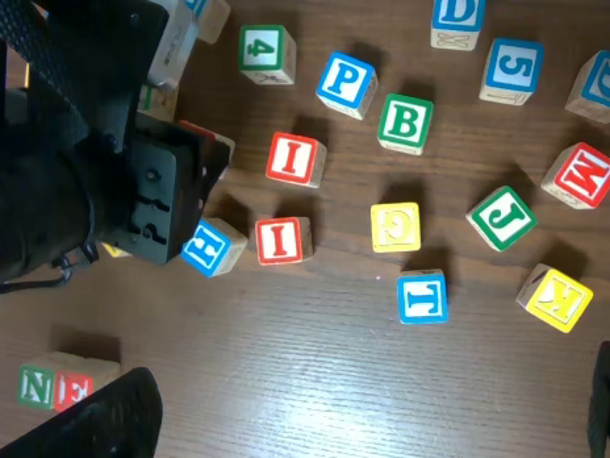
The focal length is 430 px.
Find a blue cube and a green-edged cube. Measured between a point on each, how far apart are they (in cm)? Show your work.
Blue cube: at (421, 284), depth ~ 26.9 cm
Green-edged cube: at (502, 219), depth ~ 26.1 cm
Difference in the image plane ~ 6.4 cm
Depth difference = 26.9 - 26.1 = 0.8 cm
Straight-line distance = sqrt(difference in the image plane**2 + depth difference**2) = sqrt(6.4**2 + 0.8**2) = 6.4 cm
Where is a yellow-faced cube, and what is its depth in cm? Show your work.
Pixel: (395, 217)
Edge pixels: (394, 204), (397, 250)
Apparent size = sqrt((397 - 394)**2 + (250 - 204)**2) = 46 px
Physical size ~ 2.9 cm
Depth = focal length * physical size / apparent size = 430 * 2.9 / 46 = 27.1 cm
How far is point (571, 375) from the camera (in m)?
0.287
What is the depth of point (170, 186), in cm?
20.2
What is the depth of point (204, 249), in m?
0.289
